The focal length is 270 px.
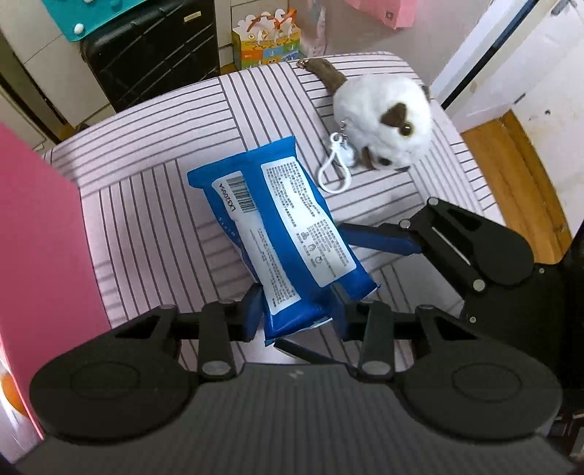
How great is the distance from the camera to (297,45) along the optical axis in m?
0.90

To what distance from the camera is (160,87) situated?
60.6 centimetres

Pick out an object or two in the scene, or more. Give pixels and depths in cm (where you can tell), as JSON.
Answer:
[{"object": "white clip", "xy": [334, 171], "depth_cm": 20.6}, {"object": "printed gift bag", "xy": [266, 36], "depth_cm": 80.3}, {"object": "pink folder", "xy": [40, 237]}, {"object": "striped tabletop", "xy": [146, 219], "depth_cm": 17.5}]

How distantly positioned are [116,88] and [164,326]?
2.310 feet

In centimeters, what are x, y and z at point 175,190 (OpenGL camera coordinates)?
(-8.7, 2.6, -18.4)

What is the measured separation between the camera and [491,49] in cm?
47.9

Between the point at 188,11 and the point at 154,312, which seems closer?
the point at 154,312

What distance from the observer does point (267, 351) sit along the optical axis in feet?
0.54

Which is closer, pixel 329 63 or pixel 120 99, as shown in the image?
pixel 329 63

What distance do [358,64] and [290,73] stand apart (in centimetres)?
8.0

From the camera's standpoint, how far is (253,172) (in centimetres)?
17.1

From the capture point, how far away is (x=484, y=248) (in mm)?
127

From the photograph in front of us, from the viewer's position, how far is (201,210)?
184mm

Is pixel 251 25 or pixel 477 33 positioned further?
pixel 251 25

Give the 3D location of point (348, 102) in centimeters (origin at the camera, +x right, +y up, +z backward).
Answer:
(3.7, 8.4, -17.0)

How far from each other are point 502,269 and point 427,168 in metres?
0.13

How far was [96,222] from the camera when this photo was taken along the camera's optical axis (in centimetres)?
16.8

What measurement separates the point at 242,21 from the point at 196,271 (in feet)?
3.29
